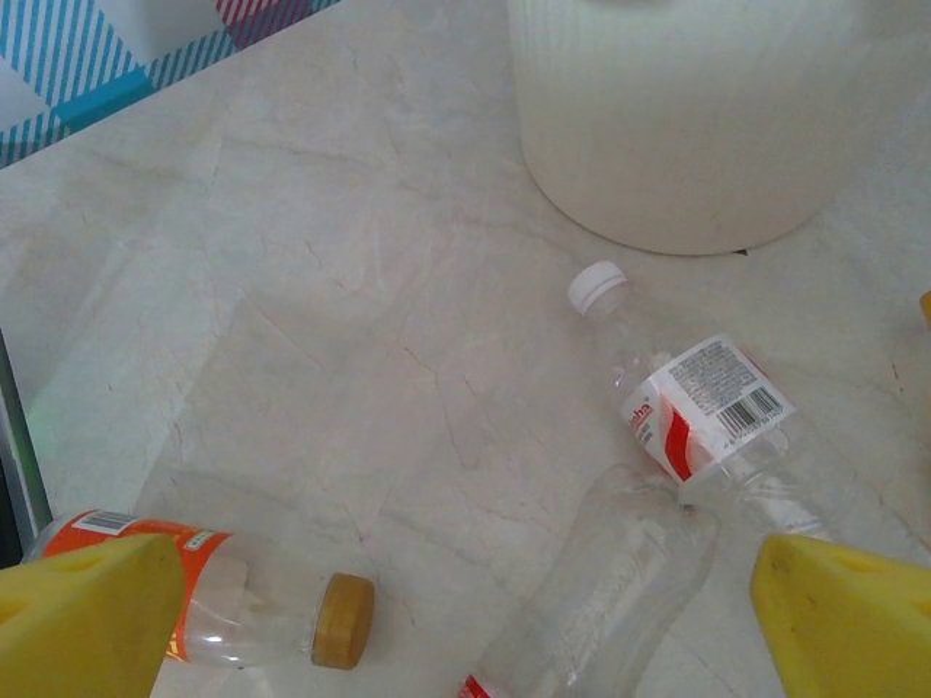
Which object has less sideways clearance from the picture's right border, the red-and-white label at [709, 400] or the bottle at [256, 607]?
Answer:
the red-and-white label
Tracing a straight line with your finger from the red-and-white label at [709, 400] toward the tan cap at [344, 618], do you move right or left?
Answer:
left
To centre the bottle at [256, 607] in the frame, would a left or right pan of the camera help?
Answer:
left
